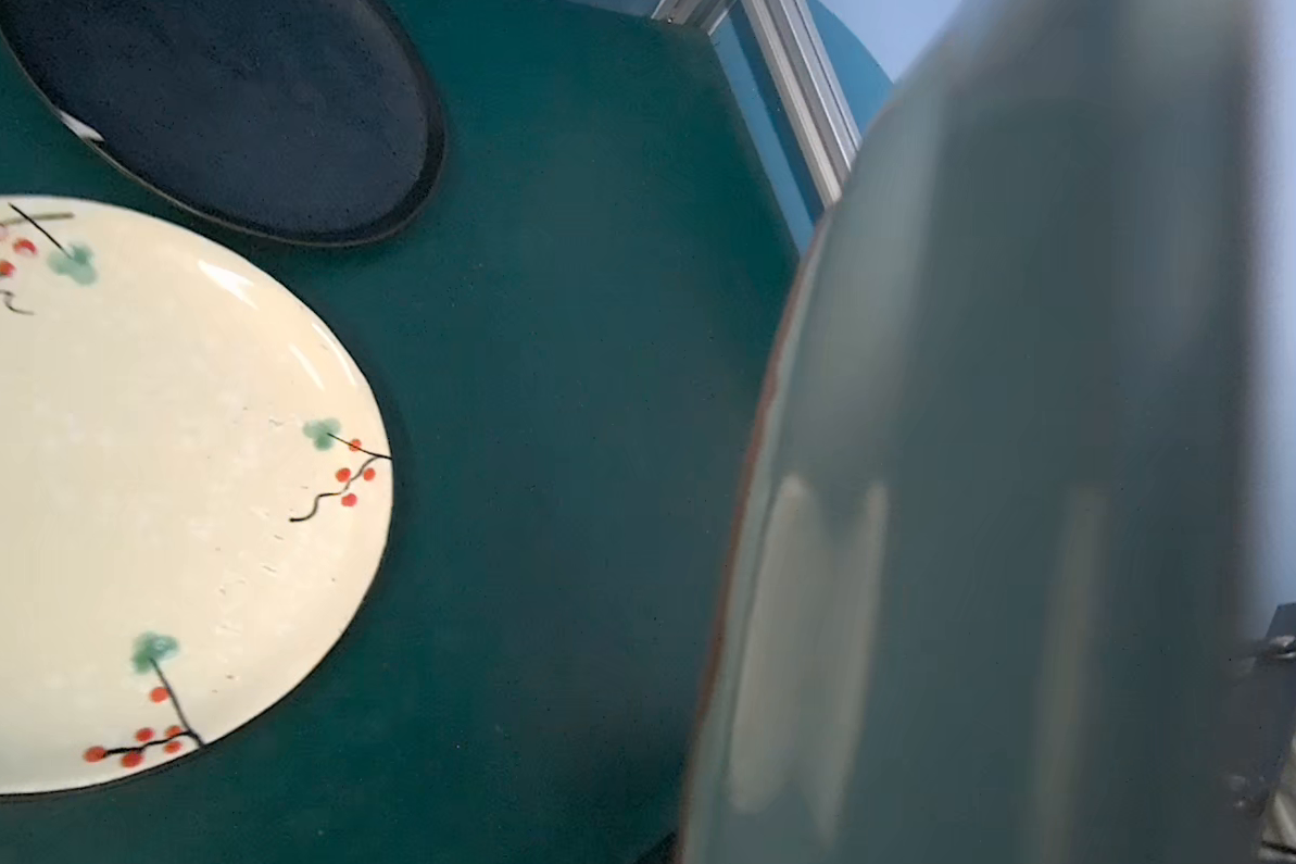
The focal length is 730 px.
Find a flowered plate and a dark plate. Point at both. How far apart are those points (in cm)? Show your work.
Flowered plate: pixel (24, 462), depth ≈ 25.3 cm
Dark plate: pixel (219, 54), depth ≈ 33.2 cm
Difference across the image ≈ 17.6 cm
Depth difference = 33.2 − 25.3 = 7.9 cm
Total distance = √(difference across the image² + depth difference²) = √(17.6² + 7.9²) = 19.3 cm
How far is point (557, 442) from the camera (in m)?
0.387
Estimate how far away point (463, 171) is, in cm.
40.1
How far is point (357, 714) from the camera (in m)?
0.295
